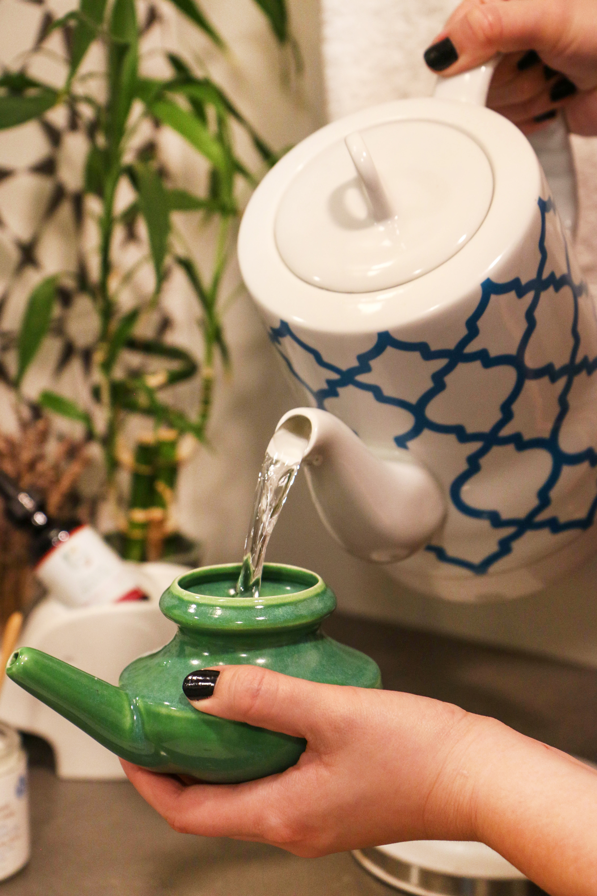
Measured in 3D, the distance from the neti pot rim at <247, 607> to the teapot lid at <383, 206> is 17.6 centimeters.
The z-distance from the camera to the teapot lid is 45.3 centimeters.
The z-distance from the camera to the neti pot rim is 40.2 centimeters.
In this image, the depth of the spot at pixel <596, 359> is roughly 48.4 centimeters.
Seen from the camera, the spot at pixel <522, 285> lies at a depth of 43.5 centimeters.
In the real scene, the spot at pixel <596, 359> and the spot at pixel <285, 226> are separated by 15.0 centimeters, point to point.
The direct distance between the spot at pixel <570, 304> and the spot at pixel <522, 285> works out to 3.5 centimeters.
